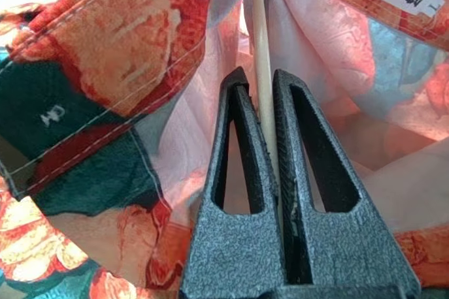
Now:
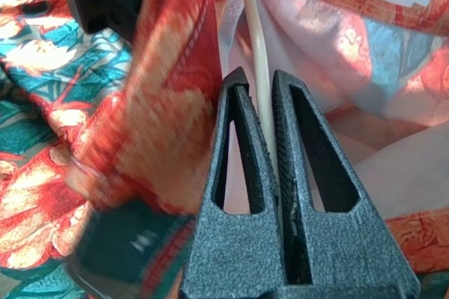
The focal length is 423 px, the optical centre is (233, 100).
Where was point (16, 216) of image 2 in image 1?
[21, 227]
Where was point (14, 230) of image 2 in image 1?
[18, 242]
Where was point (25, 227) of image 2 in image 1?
[29, 239]
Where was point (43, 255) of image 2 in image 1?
[48, 268]
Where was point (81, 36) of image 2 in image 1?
hidden
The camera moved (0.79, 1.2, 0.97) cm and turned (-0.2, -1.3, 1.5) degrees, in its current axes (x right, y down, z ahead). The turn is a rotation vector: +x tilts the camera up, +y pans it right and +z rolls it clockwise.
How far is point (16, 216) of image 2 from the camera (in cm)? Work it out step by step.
In image 1: (21, 227)
Lens distortion: small
Without the rotation = (21, 227) rotated by (0.2, 1.3, -1.5) degrees = (36, 229)
Disparity in x = 36 - 16 = 20 px
Pixels from centre = 36 - 233 = -197 px
Depth = (focal length * move right - pixels from centre * move ahead) / disparity = (423 * 0.79 - (-197) * 0.97) / 20 = (334.17 - (-191.09)) / 20 = 525.26 / 20 = 26.3 cm
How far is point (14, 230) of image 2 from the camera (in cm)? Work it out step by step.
In image 1: (18, 242)
Lens distortion: small
Without the rotation = (18, 242) rotated by (0.2, 1.3, -1.5) degrees = (34, 244)
Disparity in x = 34 - 14 = 20 px
Pixels from centre = 34 - 233 = -199 px
Depth = (focal length * move right - pixels from centre * move ahead) / disparity = (423 * 0.79 - (-199) * 0.97) / 20 = (334.17 - (-193.03)) / 20 = 527.2 / 20 = 26.4 cm
